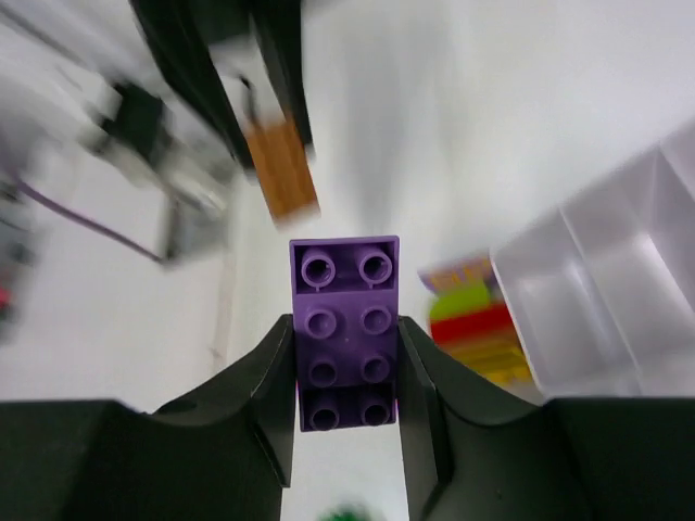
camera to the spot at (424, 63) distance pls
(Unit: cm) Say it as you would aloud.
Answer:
forty-three centimetres
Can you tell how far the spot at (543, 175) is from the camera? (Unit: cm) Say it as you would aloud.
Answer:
thirty-three centimetres
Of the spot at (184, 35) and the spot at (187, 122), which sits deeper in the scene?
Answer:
the spot at (187, 122)
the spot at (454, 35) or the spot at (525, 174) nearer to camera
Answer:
the spot at (525, 174)
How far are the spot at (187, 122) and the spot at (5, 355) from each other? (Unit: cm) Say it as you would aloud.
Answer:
forty-six centimetres
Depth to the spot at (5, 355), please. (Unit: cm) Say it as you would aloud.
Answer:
sixty-five centimetres
